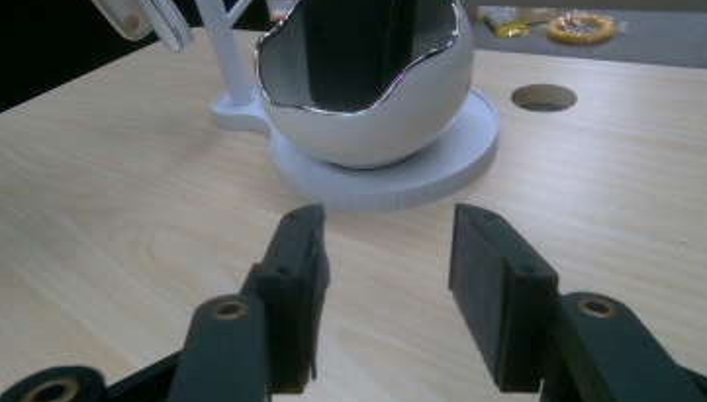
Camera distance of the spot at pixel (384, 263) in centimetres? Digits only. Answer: 23.4
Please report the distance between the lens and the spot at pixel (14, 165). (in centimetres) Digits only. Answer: 38.5
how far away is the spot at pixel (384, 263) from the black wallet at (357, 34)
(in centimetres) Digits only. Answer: 13.0
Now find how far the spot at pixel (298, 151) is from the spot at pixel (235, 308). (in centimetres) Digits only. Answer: 24.3
